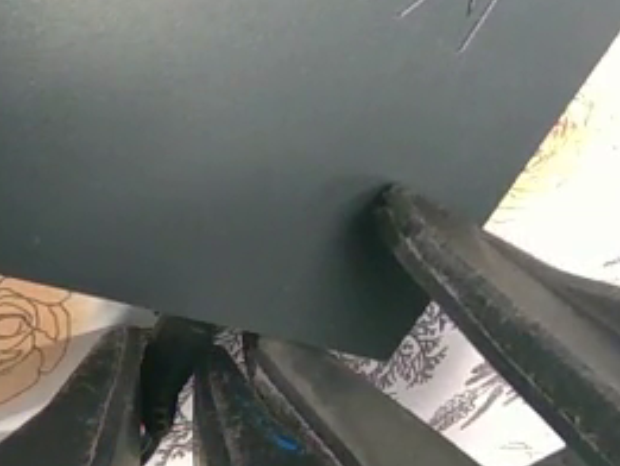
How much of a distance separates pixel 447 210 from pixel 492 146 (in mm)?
10

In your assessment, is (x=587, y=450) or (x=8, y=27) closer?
(x=8, y=27)

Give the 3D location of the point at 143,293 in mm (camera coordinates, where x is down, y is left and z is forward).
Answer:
(7, 20, 108)

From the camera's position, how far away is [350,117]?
11.0 cm

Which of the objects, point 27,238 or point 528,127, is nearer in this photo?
point 27,238

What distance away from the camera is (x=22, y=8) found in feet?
0.265

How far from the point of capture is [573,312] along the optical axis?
0.125 meters

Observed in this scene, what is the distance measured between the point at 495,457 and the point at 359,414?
12.6 centimetres

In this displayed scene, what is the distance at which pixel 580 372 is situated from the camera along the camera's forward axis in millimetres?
105

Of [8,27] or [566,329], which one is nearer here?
[8,27]

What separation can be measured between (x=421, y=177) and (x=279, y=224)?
0.021m

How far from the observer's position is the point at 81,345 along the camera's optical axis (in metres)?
0.142

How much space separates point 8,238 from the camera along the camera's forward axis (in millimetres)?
94

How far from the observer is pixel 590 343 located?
0.117m

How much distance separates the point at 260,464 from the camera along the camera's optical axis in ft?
0.301

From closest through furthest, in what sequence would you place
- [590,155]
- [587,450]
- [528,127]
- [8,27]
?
[8,27], [587,450], [528,127], [590,155]

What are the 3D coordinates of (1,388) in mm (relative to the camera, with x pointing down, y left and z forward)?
(24, 47, 137)

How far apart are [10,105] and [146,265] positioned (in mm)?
27

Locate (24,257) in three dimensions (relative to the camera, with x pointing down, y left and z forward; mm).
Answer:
(3, 30, 96)

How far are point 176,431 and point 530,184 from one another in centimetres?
8.1

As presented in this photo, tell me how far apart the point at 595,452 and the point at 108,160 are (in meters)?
0.059

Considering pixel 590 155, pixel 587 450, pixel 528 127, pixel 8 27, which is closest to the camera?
pixel 8 27

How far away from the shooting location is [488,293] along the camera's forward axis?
0.360ft
